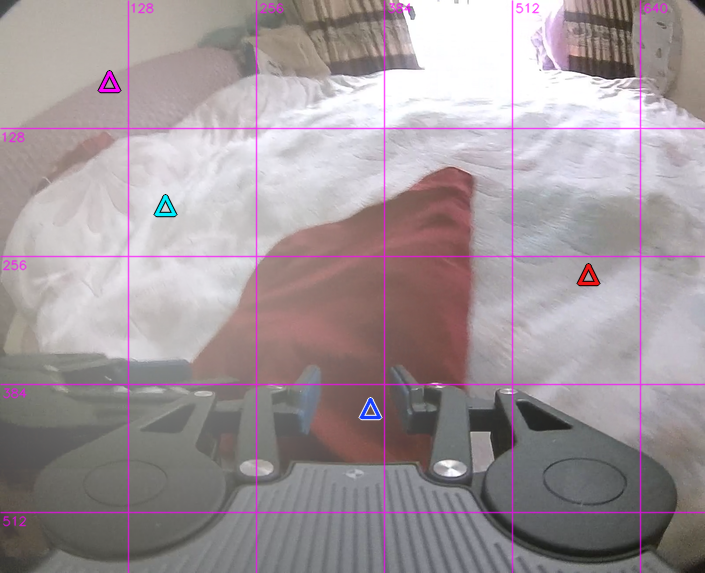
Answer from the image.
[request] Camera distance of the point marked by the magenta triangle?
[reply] From where the picture was taken, the point marked by the magenta triangle is about 84 cm away.
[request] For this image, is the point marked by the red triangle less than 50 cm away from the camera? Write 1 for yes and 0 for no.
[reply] 1
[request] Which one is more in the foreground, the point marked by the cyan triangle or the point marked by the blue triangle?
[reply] Weighing the point marked by the cyan triangle against the point marked by the blue triangle for camera distance, the nearer is the point marked by the blue triangle.
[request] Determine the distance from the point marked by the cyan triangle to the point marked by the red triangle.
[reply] The Euclidean distance from the point marked by the cyan triangle to the point marked by the red triangle measures 76 cm.
